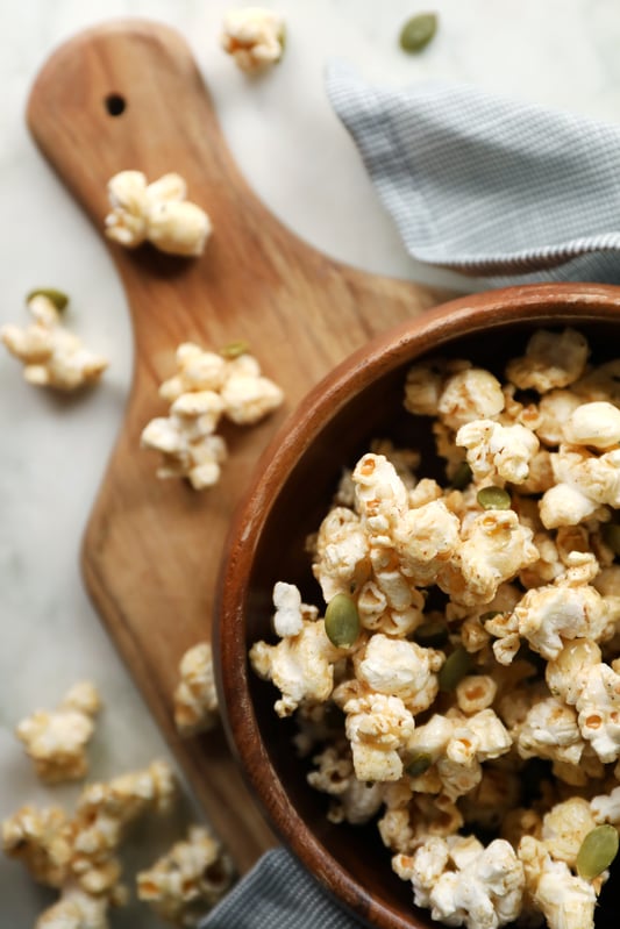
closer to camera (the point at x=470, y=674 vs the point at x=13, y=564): The point at x=470, y=674
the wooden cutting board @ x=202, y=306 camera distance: 18 inches
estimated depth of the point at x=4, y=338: 18 inches
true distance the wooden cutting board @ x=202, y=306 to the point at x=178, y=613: 3 inches
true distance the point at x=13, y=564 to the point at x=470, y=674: 6 inches
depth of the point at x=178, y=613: 18 inches
